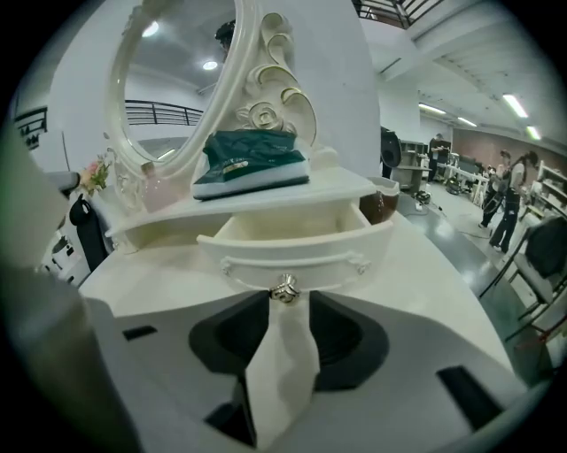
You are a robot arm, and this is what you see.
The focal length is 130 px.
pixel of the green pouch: (253, 158)
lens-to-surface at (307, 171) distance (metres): 0.147
